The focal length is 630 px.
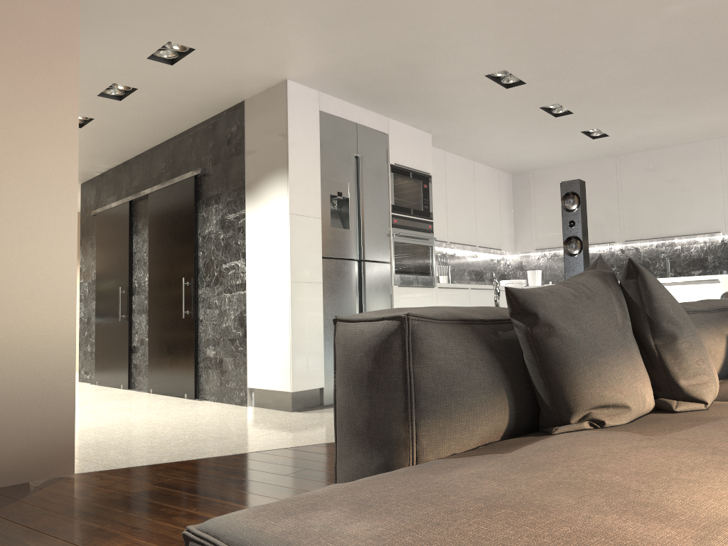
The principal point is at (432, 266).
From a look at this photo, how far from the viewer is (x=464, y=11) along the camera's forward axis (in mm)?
3783

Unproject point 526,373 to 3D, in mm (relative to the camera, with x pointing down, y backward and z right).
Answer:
(244, -1428, 214)

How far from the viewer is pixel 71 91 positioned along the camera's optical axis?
3001 millimetres

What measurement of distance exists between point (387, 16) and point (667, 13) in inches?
68.5

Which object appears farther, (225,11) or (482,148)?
(482,148)

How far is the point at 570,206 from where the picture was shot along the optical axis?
2865 millimetres

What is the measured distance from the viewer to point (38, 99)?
290cm

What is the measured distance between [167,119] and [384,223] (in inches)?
84.4

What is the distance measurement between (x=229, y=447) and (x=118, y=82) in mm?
2999

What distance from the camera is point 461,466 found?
3.53 ft

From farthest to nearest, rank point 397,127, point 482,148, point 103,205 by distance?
point 103,205 → point 482,148 → point 397,127

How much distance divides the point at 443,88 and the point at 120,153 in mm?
3774

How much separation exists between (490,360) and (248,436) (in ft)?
8.89

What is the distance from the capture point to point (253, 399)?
16.3ft

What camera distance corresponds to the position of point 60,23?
2.99 m

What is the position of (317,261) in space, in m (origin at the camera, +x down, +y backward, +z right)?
(-0.04, -4.86, -0.90)

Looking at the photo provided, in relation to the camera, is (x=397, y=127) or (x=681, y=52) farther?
(x=397, y=127)

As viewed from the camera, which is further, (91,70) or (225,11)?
(91,70)

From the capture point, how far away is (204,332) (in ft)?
18.1

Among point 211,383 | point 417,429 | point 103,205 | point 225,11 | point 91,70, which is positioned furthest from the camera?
point 103,205

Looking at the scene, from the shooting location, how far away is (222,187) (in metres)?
5.38

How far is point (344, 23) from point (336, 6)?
0.23 meters

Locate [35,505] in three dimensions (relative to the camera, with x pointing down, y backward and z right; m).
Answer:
(0.91, -2.39, -1.52)
